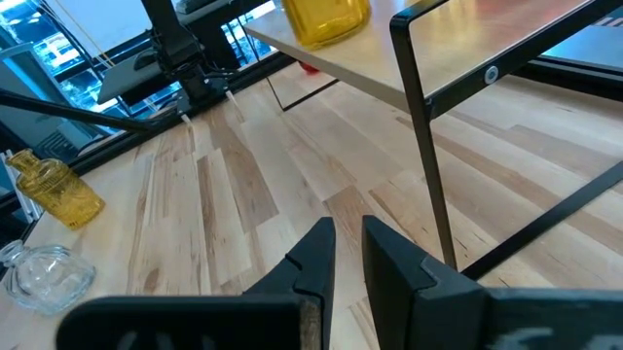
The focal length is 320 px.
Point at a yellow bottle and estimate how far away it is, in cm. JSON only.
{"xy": [51, 185], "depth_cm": 45.4}
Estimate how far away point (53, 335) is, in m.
0.325
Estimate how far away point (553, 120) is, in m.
0.298
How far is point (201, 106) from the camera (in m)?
0.683
